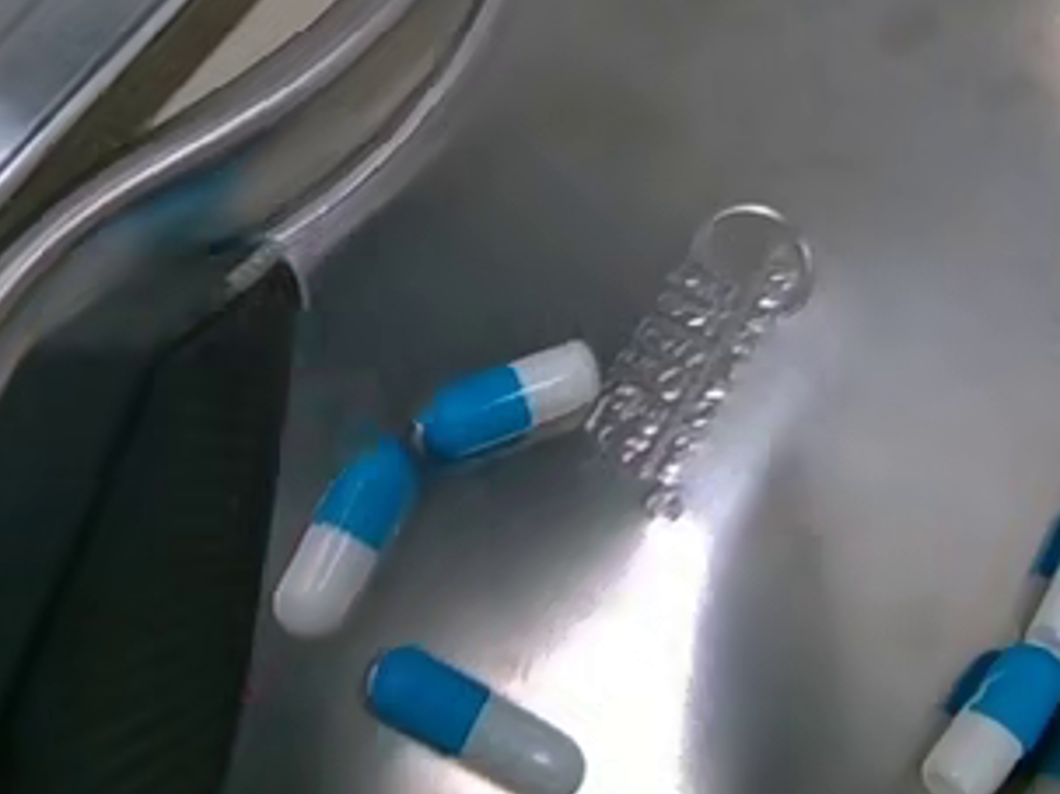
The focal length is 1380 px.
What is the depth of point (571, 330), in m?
0.161
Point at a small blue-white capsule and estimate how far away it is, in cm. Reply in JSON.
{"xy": [435, 704], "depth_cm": 13.8}
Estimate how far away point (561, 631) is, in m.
0.148
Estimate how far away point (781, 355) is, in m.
0.167
